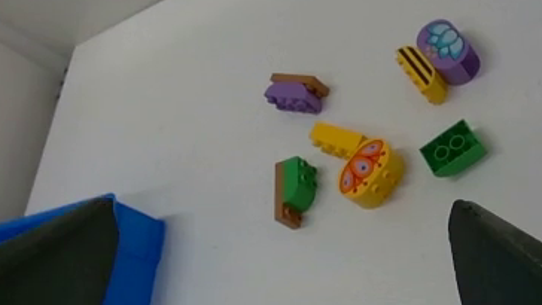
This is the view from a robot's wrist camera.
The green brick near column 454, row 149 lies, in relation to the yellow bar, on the right side of it in the image.
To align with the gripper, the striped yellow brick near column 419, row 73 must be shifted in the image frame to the left.
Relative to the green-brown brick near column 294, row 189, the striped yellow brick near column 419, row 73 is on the right in the image.
